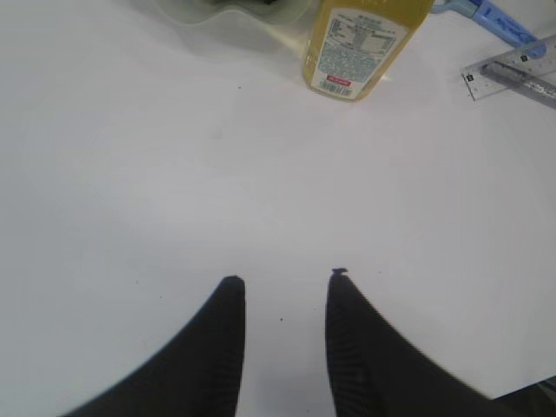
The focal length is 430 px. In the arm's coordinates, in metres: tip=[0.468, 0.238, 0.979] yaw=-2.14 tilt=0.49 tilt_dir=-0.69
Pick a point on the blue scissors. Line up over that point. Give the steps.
Blue scissors: pixel (510, 29)
Where the gripper would land: (264, 268)
Gap right in the picture ~ 0.201 m
Gap up in the picture ~ 0.198 m
Picture right, in the arm's axes = (cos(yaw), sin(yaw)) = (cos(-2.14), sin(-2.14)) = (-0.539, -0.842)
Picture up, in the arm's axes = (-sin(yaw), cos(yaw)) = (0.842, -0.539)
Move = gap right * picture right + gap up * picture up = 0.201 * (-0.539, -0.842) + 0.198 * (0.842, -0.539) = (0.058, -0.276) m
Target = tip + move = (0.468, 0.238) + (0.058, -0.276) = (0.526, -0.038) m
Distance to move = sqrt(0.058**2 + (-0.276)**2) = 0.282 m
Lined up already (within 0.02 m)? 0.282 >= 0.02, so no
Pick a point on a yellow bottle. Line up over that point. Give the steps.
Yellow bottle: pixel (360, 35)
Where the gripper would land: (264, 268)
Gap right in the picture ~ 0.051 m
Gap up in the picture ~ 0.138 m
Picture right, in the arm's axes = (cos(yaw), sin(yaw)) = (cos(-2.14), sin(-2.14)) = (-0.539, -0.842)
Picture up, in the arm's axes = (-sin(yaw), cos(yaw)) = (0.842, -0.539)
Move = gap right * picture right + gap up * picture up = 0.051 * (-0.539, -0.842) + 0.138 * (0.842, -0.539) = (0.089, -0.117) m
Target = tip + move = (0.468, 0.238) + (0.089, -0.117) = (0.557, 0.121) m
Distance to move = sqrt(0.089**2 + (-0.117)**2) = 0.147 m
Lined up already (within 0.02 m)? 0.147 >= 0.02, so no
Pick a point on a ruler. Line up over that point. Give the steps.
Ruler: pixel (481, 87)
Where the gripper would land: (264, 268)
Gap right in the picture ~ 0.179 m
Gap up in the picture ~ 0.150 m
Picture right, in the arm's axes = (cos(yaw), sin(yaw)) = (cos(-2.14), sin(-2.14)) = (-0.539, -0.842)
Picture up, in the arm's axes = (-sin(yaw), cos(yaw)) = (0.842, -0.539)
Move = gap right * picture right + gap up * picture up = 0.179 * (-0.539, -0.842) + 0.150 * (0.842, -0.539) = (0.030, -0.232) m
Target = tip + move = (0.468, 0.238) + (0.030, -0.232) = (0.498, 0.006) m
Distance to move = sqrt(0.030**2 + (-0.232)**2) = 0.234 m
Lined up already (within 0.02 m)? 0.234 >= 0.02, so no
